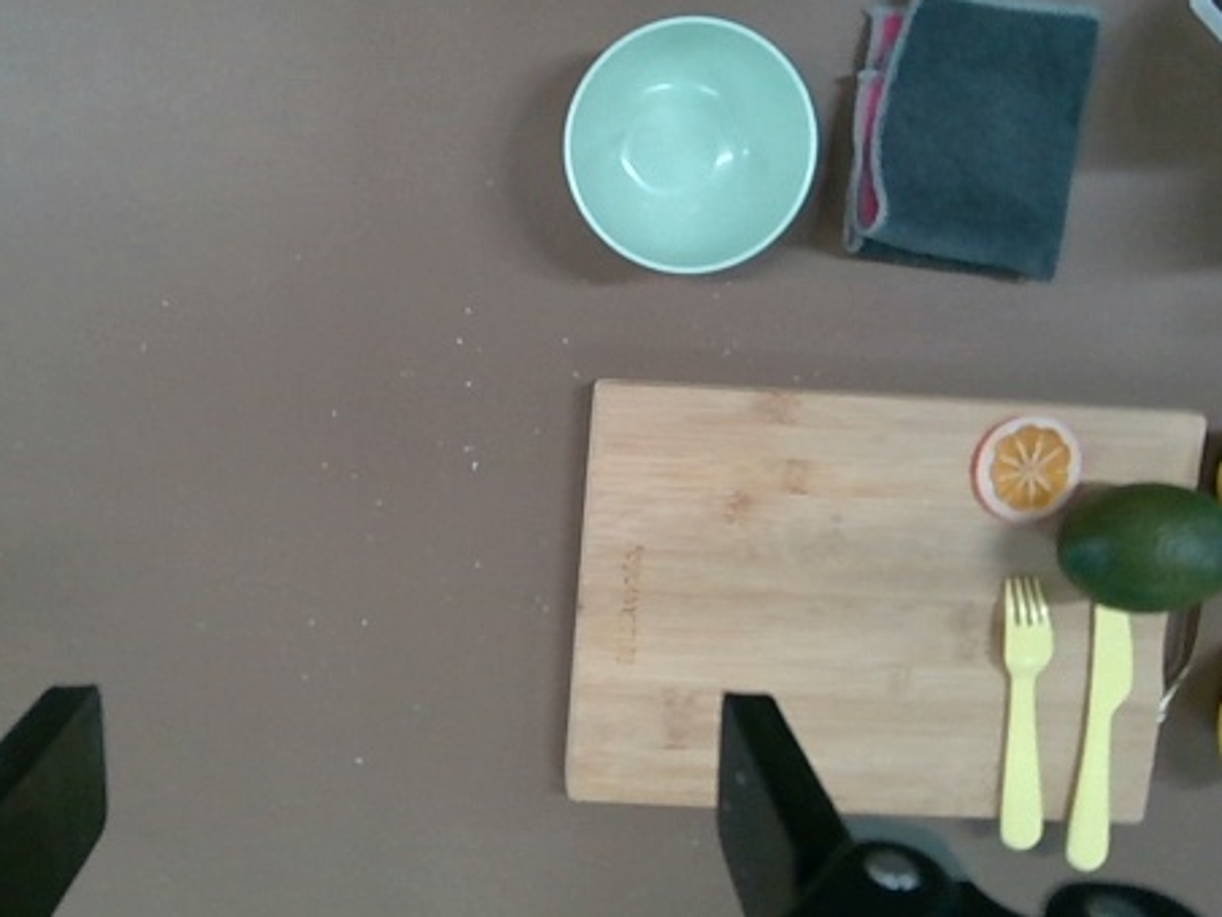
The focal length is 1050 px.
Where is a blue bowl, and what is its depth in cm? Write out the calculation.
Position in the image: (690, 142)
Edges: (692, 17), (692, 271)
Size in the image = 271 − 17 = 254 px
Actual size ≈ 12.0 cm
Depth = focal length × actual size / size in the image = 1050 × 12.0 / 254 = 49.6 cm
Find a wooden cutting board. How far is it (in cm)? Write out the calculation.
Position in the image: (793, 547)
Edges: (875, 811), (895, 398)
Size in the image = √((895 − 875)² + (811 − 398)²) = 413 px
Actual size ≈ 23.7 cm
Depth = focal length × actual size / size in the image = 1050 × 23.7 / 413 = 60.3 cm
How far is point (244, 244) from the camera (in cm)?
55.1
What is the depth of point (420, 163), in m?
0.55
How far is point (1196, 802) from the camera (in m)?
0.60
